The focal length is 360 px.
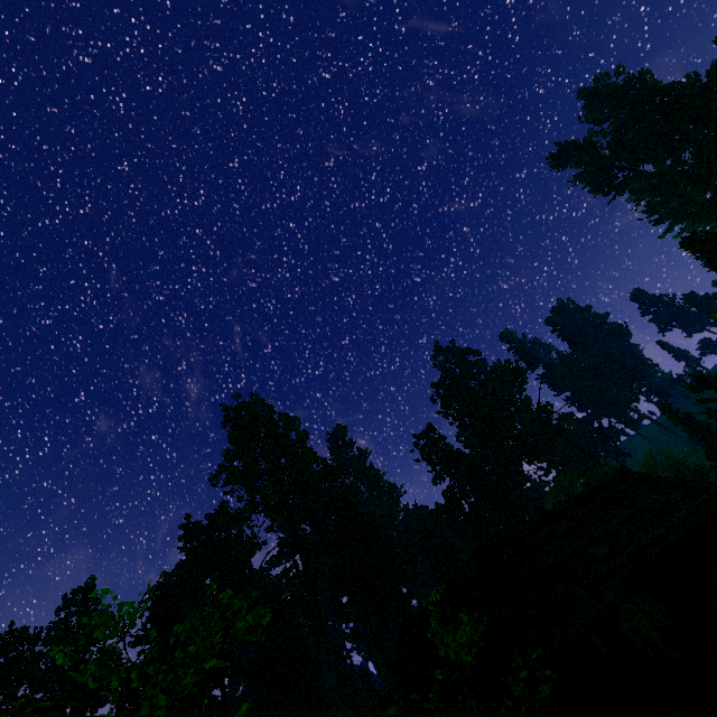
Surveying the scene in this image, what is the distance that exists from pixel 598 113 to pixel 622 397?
60836 millimetres

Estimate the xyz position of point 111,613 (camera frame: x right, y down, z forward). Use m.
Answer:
(-9.20, 9.49, 13.35)

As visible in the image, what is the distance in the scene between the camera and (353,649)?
38.3 metres

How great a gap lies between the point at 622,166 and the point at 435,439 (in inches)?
2823

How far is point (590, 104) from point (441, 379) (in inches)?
2643

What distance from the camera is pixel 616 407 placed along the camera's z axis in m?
79.6

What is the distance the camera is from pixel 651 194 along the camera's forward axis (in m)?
69.6

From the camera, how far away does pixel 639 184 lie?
228 feet

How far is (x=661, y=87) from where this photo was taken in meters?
65.2

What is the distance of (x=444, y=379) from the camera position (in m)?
71.5

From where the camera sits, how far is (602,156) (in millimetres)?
77562

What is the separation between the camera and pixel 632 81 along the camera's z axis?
224 feet

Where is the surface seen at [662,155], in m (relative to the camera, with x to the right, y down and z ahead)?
(59.18, -39.56, 69.75)

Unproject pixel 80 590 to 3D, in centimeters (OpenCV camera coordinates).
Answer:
(-3536, 2952, 4553)

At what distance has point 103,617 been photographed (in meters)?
13.7
